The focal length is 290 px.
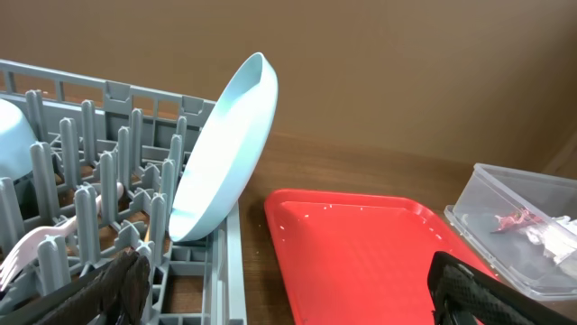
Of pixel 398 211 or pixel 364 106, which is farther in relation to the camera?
pixel 364 106

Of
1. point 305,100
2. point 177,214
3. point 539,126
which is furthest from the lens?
point 539,126

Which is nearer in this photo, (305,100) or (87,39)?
(87,39)

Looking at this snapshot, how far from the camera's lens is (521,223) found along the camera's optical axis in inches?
16.32

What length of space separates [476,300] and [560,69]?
36.42 inches

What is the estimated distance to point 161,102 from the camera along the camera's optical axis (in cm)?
40.2

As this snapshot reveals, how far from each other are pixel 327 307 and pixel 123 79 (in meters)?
0.508

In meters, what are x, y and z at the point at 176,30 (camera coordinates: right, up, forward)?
(-0.194, 0.229, 0.500)

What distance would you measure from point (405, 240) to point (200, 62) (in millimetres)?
460

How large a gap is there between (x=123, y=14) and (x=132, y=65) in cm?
8.2

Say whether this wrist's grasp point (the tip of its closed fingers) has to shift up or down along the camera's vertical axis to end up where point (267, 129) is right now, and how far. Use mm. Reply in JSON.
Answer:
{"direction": "up", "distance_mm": 57}

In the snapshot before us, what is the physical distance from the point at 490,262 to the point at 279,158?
1.219 ft

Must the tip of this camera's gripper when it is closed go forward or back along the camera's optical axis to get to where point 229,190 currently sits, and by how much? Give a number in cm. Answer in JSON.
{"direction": "forward", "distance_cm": 10.2}

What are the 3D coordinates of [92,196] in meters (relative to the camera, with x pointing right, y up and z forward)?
(-0.148, -0.025, 0.218)

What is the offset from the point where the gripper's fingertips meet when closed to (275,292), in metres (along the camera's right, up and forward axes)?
(-0.013, -0.095, 0.198)

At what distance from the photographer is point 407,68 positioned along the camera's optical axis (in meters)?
0.628

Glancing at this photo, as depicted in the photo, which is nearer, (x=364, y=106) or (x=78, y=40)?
(x=78, y=40)

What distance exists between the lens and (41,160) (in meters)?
0.246

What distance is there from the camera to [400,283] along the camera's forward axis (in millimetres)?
346

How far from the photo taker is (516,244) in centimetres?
42.3

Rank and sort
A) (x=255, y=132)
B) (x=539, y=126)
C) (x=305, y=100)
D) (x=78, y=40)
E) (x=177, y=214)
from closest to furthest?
(x=255, y=132), (x=177, y=214), (x=78, y=40), (x=305, y=100), (x=539, y=126)

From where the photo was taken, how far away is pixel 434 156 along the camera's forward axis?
2.561 ft

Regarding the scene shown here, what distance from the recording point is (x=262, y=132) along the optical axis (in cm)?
19.7

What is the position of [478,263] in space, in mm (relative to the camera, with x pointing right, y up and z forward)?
(267, -140, 408)

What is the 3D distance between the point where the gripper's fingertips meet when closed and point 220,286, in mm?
128

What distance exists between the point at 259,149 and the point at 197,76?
0.413m

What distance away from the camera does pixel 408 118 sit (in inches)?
27.48
